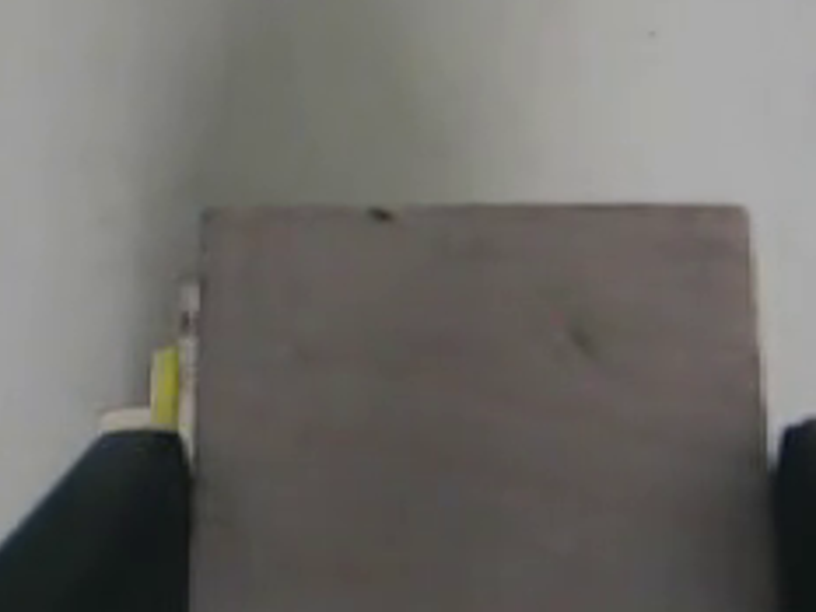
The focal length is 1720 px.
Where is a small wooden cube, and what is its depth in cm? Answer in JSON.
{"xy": [485, 438], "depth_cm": 11.5}
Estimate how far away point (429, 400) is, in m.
0.116
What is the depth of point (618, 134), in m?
0.399
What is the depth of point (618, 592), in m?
0.092
